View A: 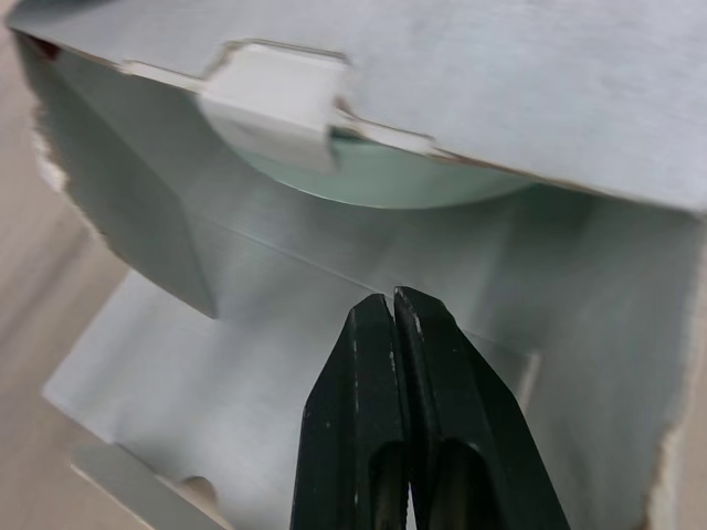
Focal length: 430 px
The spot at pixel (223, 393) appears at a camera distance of 0.140m.
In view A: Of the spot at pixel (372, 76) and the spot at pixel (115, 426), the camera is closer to the spot at pixel (372, 76).
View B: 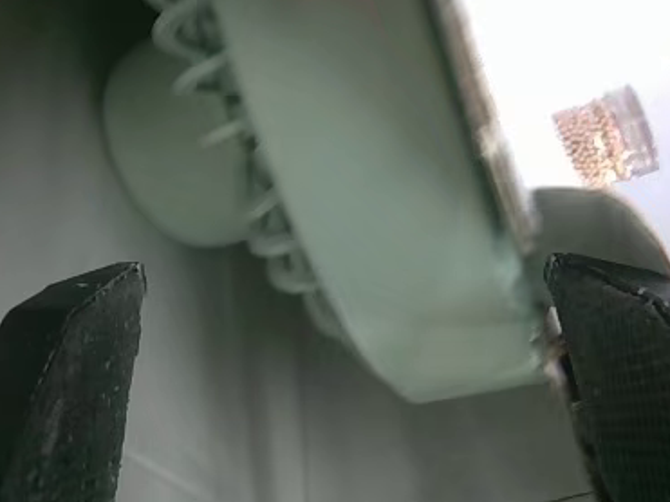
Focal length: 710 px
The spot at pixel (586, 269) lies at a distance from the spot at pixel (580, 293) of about 0.003m.
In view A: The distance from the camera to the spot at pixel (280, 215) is 0.165m.
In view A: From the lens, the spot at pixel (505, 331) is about 0.133m away.
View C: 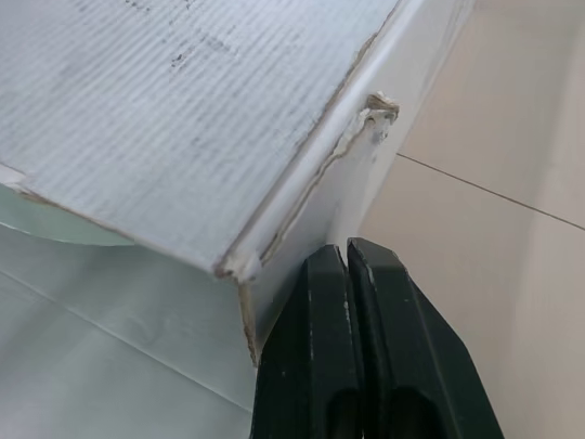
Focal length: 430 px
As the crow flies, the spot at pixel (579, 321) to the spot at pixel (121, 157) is 0.148m.
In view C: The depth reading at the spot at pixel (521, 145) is 0.188m.
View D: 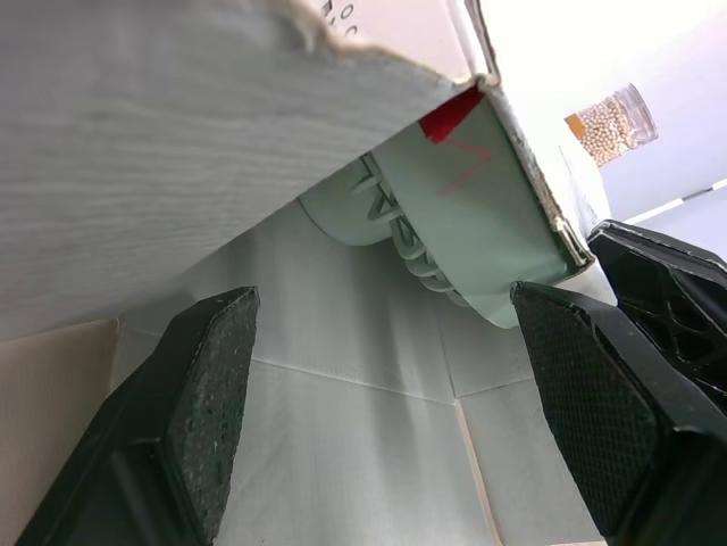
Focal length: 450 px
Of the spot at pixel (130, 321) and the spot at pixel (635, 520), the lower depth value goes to the spot at pixel (635, 520).
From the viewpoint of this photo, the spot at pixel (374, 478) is 0.127m away.
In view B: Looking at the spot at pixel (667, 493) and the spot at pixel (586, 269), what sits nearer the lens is the spot at pixel (667, 493).
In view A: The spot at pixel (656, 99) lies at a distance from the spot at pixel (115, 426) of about 0.164m.
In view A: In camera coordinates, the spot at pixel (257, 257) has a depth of 0.161m.
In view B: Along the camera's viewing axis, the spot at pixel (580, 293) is 0.092m out.
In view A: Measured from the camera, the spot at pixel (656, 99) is 0.060m away.
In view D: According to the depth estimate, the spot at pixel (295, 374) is 0.117m from the camera.
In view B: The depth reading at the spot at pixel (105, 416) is 0.084m.
